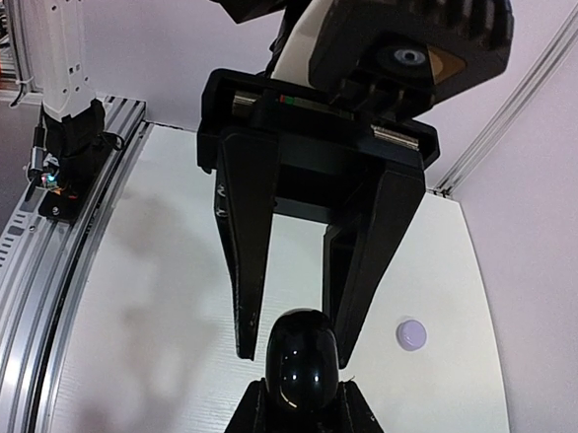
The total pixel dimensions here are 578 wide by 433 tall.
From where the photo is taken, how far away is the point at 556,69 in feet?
1.533

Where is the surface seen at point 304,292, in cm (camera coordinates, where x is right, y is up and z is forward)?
(2.2, -11.2, 48.8)

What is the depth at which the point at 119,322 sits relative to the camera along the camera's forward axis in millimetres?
381

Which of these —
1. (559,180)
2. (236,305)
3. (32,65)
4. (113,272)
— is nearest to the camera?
(236,305)

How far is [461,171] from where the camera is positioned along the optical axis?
73.1cm

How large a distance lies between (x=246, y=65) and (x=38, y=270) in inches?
19.15

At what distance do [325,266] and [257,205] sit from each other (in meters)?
0.062

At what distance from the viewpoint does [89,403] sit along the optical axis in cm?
30.7

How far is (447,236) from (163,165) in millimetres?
575

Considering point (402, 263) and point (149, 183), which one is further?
point (402, 263)

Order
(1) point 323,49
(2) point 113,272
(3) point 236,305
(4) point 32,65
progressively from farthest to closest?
(4) point 32,65 → (2) point 113,272 → (3) point 236,305 → (1) point 323,49

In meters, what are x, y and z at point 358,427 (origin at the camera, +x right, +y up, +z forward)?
(0.016, -0.048, 0.065)

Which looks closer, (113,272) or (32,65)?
(113,272)

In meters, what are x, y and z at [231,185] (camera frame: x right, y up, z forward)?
(-0.019, 0.010, 0.111)

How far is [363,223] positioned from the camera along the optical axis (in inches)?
4.88

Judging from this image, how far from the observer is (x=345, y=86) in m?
0.084

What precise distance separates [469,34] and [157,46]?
631mm

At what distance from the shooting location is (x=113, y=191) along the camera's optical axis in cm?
49.3

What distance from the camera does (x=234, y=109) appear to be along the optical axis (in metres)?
0.127

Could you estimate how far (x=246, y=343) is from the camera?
11.3 centimetres

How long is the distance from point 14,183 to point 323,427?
0.608m

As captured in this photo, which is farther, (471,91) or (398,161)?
(471,91)

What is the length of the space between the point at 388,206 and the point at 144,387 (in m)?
0.372
